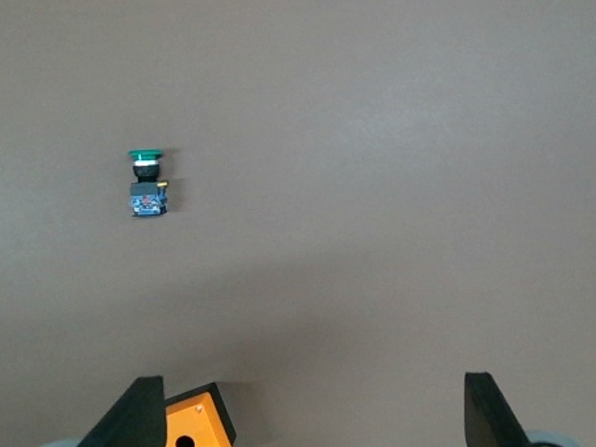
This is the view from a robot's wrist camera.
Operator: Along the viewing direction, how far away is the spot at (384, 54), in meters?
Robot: 0.604
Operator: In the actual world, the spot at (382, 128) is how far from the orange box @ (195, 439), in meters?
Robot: 0.424
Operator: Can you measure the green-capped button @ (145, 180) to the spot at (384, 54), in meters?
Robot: 0.325
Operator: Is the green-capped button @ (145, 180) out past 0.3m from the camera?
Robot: Yes.
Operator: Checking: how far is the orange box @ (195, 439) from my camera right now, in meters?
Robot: 0.604
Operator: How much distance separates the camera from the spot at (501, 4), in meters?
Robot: 0.585
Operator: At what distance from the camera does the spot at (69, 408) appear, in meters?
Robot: 0.684
